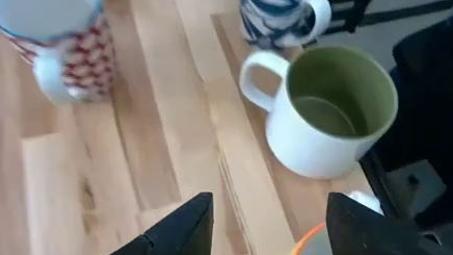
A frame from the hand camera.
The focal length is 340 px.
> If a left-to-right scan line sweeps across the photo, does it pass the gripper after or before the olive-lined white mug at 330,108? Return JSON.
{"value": "before"}
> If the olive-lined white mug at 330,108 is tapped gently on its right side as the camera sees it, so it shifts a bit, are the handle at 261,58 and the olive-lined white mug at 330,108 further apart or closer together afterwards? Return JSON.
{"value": "closer together"}
